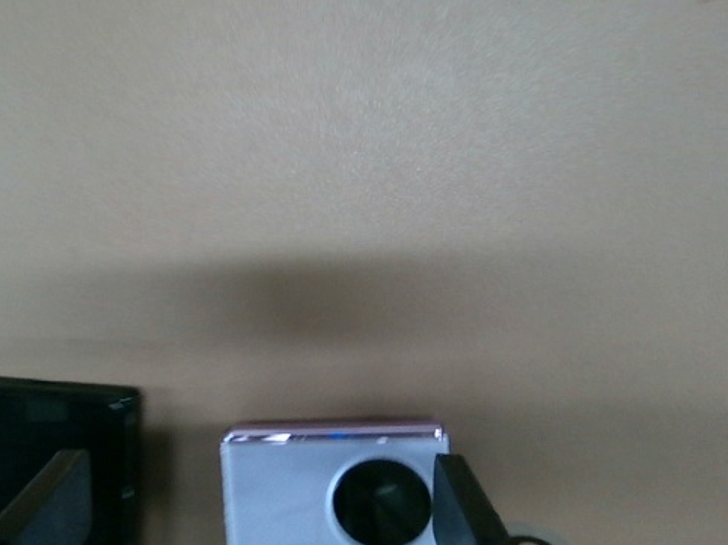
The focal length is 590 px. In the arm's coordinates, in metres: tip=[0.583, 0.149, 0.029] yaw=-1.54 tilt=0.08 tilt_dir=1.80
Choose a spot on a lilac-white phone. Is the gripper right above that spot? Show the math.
Lilac-white phone: at (311, 502)
Where the gripper would land: (276, 423)
Error right in the picture: about 0.012 m
Error up in the picture: about -0.023 m
Picture right, in the arm's axes = (cos(yaw), sin(yaw)) = (cos(-1.54), sin(-1.54)) = (0.031, -1.000)
Picture up, in the arm's axes = (-sin(yaw), cos(yaw)) = (1.000, 0.031)
Move = error right * picture right + error up * picture up = 0.012 * (0.031, -1.000) + (-0.023) * (1.000, 0.031) = (-0.023, -0.013) m
Goal = tip + move = (0.583, 0.149) + (-0.023, -0.013) = (0.560, 0.136) m
Length of the move = sqrt((-0.023)^2 + (-0.013)^2) = 0.026 m
Lined up (within 0.02 m)? 0.026 >= 0.02, so no
